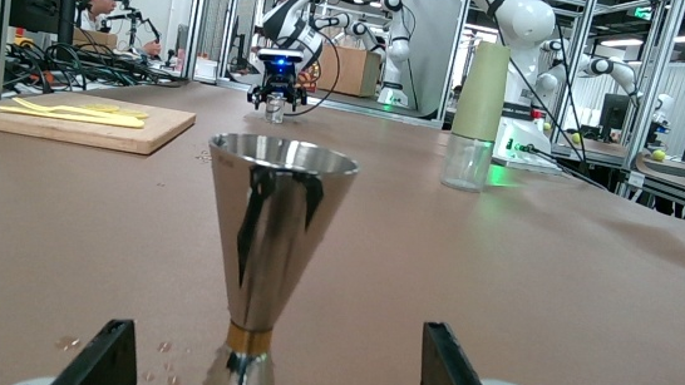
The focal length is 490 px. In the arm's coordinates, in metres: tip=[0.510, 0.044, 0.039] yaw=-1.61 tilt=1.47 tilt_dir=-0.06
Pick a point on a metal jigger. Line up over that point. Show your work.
Metal jigger: pixel (280, 188)
Going straight down, the gripper lands at: (280, 330)
Error right in the picture: about -0.008 m
Error up in the picture: about -0.018 m (measured parallel to the ground, though from here the point appears above the landing spot)
Picture right, in the arm's axes = (cos(yaw), sin(yaw)) = (cos(-1.61), sin(-1.61)) = (-0.039, -0.999)
Picture up, in the arm's axes = (-sin(yaw), cos(yaw)) = (0.999, -0.039)
Move = error right * picture right + error up * picture up = -0.008 * (-0.039, -0.999) + (-0.018) * (0.999, -0.039) = (-0.018, 0.009) m
Goal = tip + move = (0.510, 0.044) + (-0.018, 0.009) = (0.492, 0.053) m
Distance to move = sqrt((-0.018)^2 + 0.009^2) = 0.02012 m
Lined up to begin with (within 0.02 m)? 0.02012 >= 0.02, so no
